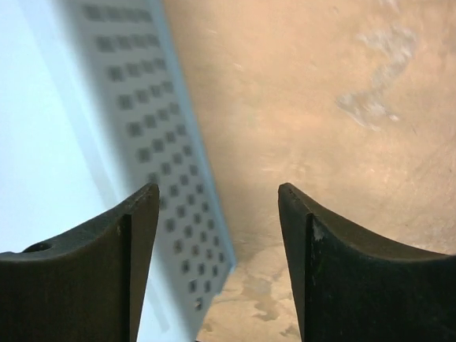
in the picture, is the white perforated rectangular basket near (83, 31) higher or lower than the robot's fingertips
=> higher
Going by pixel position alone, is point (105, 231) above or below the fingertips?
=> below
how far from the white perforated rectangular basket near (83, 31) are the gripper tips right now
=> approximately 9.5 cm
